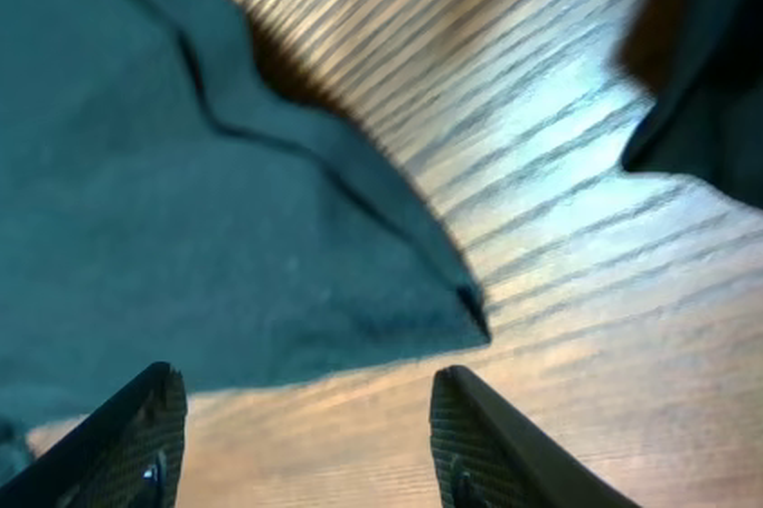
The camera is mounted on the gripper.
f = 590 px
Q1. am I lined up on the dark cloth at column 47, row 210 to within 0.04m
Yes or no?
A1. no

Q2. How far ahead along the tool axis is the dark cloth at column 47, row 210 from the TCP?
A2. 0.092m

